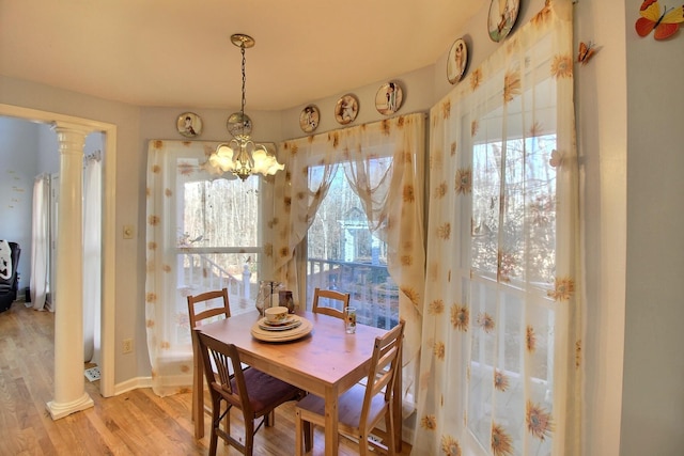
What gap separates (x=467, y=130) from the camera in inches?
59.2

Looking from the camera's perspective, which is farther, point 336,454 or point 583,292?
point 336,454

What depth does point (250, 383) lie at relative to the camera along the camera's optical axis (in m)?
1.83

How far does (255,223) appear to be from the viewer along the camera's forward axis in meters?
2.81

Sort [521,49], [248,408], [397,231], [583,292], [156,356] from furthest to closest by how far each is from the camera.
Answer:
[156,356], [397,231], [248,408], [521,49], [583,292]

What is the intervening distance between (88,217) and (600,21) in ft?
12.4

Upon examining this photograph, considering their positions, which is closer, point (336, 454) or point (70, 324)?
point (336, 454)

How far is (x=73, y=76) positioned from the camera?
2.05 metres

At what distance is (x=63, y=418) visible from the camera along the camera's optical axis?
2186mm

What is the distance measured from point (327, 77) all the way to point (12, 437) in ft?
10.1

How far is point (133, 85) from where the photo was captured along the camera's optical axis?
7.22 ft

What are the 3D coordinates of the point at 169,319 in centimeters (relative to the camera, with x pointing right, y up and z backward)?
(-147, -78, -264)

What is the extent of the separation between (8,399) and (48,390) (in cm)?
22

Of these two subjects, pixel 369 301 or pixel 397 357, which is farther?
pixel 369 301

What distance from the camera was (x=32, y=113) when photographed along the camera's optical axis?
2102 millimetres

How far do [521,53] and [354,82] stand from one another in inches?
51.0

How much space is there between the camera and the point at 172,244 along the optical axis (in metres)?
2.64

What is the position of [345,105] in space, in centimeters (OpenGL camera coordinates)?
(3, 93, -233)

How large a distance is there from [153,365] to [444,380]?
7.62ft

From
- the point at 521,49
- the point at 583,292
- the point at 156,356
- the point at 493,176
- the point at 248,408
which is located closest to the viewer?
the point at 583,292

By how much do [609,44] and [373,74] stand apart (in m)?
1.44

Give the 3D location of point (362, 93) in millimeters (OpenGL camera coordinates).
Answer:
(151, 979, -2250)

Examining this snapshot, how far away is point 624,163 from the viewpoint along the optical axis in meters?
0.76
